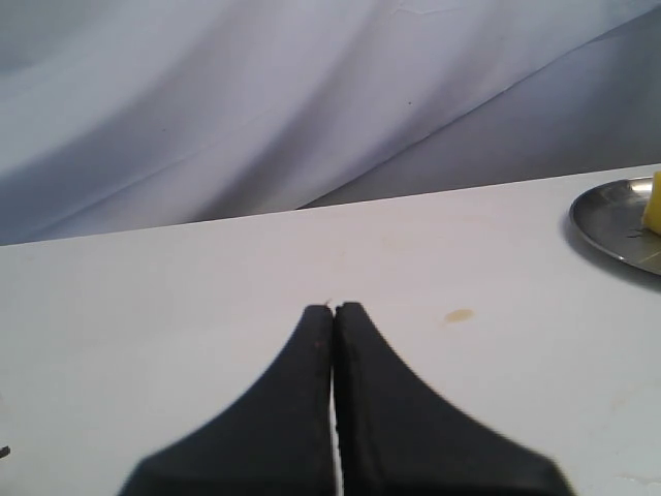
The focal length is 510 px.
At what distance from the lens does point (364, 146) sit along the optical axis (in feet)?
2.888

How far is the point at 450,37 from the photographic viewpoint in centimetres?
80.5

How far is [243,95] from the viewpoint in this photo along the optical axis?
2.638 ft

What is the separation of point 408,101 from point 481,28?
15.6cm

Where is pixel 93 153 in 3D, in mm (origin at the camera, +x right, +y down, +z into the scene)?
(-362, -110, 789)

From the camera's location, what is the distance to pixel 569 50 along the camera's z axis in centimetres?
84.3

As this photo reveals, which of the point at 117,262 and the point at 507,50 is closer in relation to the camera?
the point at 117,262

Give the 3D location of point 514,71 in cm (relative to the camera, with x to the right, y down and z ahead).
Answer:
(31.0, -25.5, 85.4)

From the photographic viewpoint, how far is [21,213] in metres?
0.817

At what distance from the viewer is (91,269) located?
0.591 m

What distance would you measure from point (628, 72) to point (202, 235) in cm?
75.2

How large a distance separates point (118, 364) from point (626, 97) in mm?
894

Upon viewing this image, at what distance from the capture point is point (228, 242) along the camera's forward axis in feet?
2.033

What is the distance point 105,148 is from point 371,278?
51.0 cm

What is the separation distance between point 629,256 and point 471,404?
0.244m

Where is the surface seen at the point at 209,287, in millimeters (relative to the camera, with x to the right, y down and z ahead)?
(-124, 65, 528)

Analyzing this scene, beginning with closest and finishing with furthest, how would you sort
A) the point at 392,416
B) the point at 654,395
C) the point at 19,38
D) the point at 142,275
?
the point at 392,416 < the point at 654,395 < the point at 142,275 < the point at 19,38

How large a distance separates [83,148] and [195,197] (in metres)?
0.183

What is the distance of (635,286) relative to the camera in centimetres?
44.1

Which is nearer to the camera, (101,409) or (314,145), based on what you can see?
(101,409)

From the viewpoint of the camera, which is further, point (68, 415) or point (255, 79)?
point (255, 79)

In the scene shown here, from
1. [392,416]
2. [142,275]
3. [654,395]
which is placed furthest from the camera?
[142,275]

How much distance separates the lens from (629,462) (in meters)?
0.299
